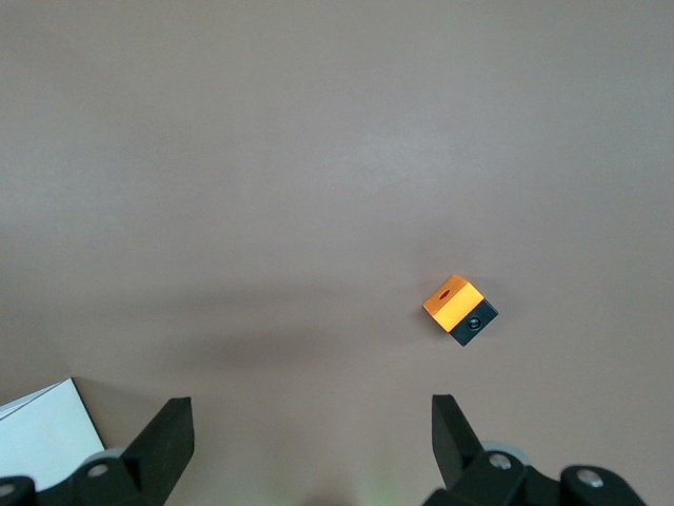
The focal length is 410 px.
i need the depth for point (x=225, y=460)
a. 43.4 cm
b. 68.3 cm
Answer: b. 68.3 cm
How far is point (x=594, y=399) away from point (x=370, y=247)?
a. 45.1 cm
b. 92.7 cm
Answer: a. 45.1 cm
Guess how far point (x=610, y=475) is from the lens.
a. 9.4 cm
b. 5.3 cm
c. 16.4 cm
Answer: a. 9.4 cm
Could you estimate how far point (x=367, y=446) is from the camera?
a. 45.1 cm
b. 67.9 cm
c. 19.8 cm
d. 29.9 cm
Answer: b. 67.9 cm
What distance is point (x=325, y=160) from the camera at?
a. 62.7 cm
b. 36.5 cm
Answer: a. 62.7 cm
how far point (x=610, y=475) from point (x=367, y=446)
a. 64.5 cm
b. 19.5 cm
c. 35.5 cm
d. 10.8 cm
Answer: a. 64.5 cm
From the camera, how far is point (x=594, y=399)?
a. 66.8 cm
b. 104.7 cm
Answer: a. 66.8 cm
